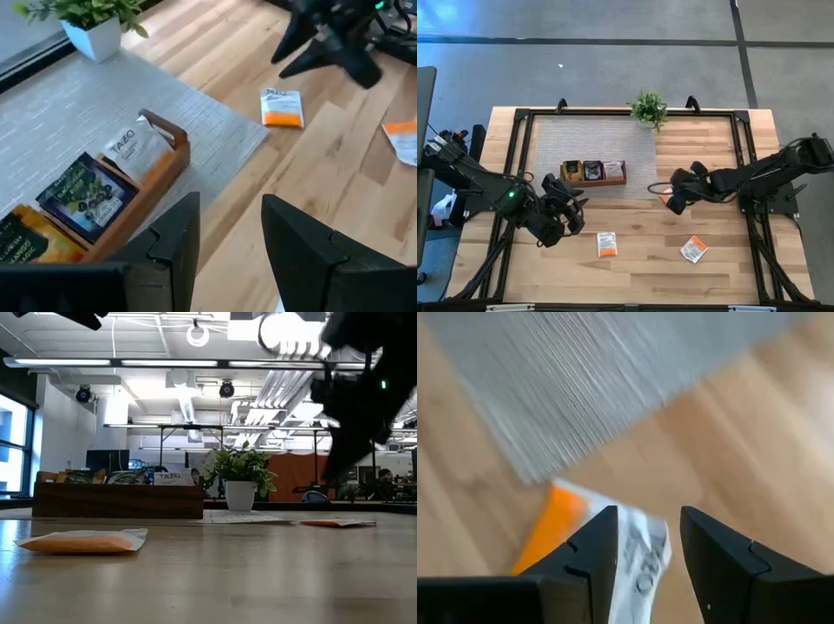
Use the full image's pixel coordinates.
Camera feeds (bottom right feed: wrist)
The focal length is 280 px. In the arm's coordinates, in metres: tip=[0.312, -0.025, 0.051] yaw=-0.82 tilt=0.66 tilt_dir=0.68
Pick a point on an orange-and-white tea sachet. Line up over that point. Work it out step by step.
Orange-and-white tea sachet: at (635, 557)
Going straight down, the gripper lands at: (639, 530)
Offset right in the image: about -0.002 m
Offset up in the image: about -0.015 m
Image right, in the arm's axes = (cos(yaw), sin(yaw)) = (cos(-0.82), sin(-0.82)) = (0.682, -0.731)
Image up, in the arm's axes = (-sin(yaw), cos(yaw)) = (0.731, 0.682)
Move = offset right * image right + offset up * image up = -0.002 * (0.682, -0.731) + (-0.015) * (0.731, 0.682) = (-0.012, -0.009) m
Goal = tip + move = (0.312, -0.025) + (-0.012, -0.009) = (0.300, -0.034) m
Distance to move = sqrt((-0.012)^2 + (-0.009)^2) = 0.015 m
Lined up before moving (within 0.02 m)? 0.015 < 0.02, so yes
